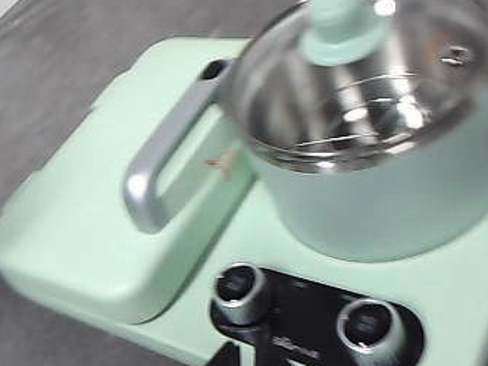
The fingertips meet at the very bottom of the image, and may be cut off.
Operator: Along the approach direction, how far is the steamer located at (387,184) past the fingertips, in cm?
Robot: roughly 21.4 centimeters
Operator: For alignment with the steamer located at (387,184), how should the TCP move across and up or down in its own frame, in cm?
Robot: 7.2 centimeters to the right, 4.1 centimeters down
